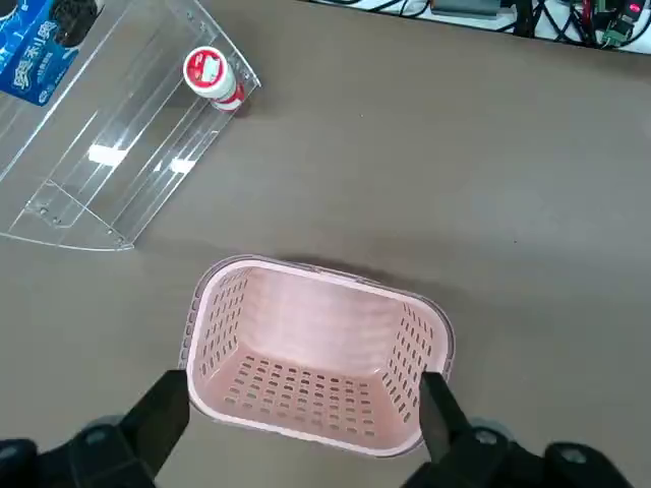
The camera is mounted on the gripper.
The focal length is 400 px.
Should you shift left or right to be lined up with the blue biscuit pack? left
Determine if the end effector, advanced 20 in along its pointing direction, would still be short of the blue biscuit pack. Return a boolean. False
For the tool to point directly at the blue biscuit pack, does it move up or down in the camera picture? up
